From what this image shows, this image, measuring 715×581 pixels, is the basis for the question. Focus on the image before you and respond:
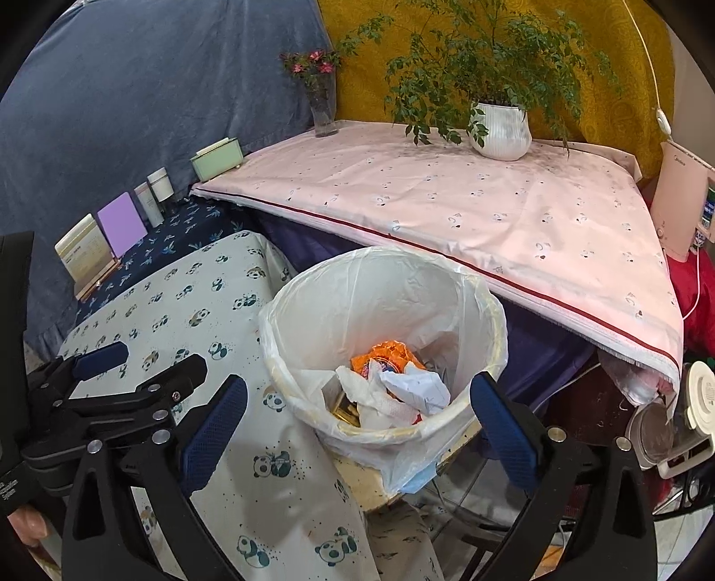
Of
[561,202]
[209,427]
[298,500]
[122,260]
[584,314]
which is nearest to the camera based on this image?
[209,427]

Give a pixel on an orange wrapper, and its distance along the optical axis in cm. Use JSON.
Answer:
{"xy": [384, 353], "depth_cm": 42.2}

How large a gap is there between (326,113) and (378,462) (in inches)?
46.52

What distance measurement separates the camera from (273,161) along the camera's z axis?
2.665ft

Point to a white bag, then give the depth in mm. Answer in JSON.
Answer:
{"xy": [384, 259], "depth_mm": 369}

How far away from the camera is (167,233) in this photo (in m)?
0.758

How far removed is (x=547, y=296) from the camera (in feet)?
0.792

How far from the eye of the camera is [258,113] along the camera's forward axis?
3.067 feet

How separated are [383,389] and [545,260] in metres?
0.271

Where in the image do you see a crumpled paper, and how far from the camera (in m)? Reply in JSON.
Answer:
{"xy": [416, 389], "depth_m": 0.318}

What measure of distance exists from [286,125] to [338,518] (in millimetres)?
1357

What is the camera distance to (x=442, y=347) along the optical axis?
39.6cm

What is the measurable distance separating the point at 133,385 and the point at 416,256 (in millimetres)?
428

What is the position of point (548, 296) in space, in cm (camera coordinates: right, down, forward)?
(19.7, -0.5, 24.0)

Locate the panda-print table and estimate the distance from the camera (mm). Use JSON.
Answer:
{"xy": [179, 313], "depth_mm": 369}

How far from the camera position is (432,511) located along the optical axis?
66.4 centimetres

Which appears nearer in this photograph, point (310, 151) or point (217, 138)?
point (310, 151)

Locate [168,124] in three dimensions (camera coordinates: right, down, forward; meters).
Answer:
(-0.735, -0.679, 0.709)

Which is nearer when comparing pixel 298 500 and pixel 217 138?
pixel 298 500

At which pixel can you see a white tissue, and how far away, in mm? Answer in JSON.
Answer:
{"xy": [371, 402], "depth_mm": 344}

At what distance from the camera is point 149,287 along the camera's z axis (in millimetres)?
457

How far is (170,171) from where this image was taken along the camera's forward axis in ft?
2.722
